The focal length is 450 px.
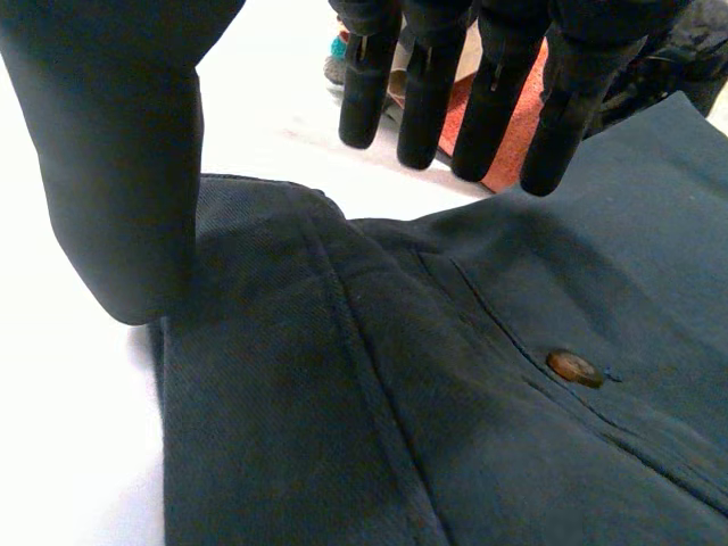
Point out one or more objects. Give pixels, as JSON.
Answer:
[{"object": "small brown button", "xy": [572, 365]}]

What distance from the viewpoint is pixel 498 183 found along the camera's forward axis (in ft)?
1.049
